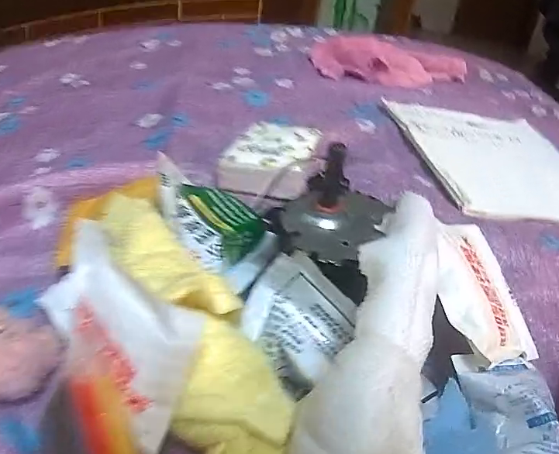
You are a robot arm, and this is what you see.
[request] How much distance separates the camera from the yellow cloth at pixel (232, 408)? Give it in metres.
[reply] 0.148
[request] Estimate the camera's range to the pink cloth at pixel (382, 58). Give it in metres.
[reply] 0.529
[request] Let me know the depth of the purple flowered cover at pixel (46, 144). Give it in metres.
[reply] 0.382
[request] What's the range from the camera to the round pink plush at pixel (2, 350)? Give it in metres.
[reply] 0.174
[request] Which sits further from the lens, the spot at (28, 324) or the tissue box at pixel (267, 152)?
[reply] tissue box at pixel (267, 152)
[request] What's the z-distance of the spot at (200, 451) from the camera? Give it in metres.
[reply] 0.170
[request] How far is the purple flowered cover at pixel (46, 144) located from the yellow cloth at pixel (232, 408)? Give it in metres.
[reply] 0.331
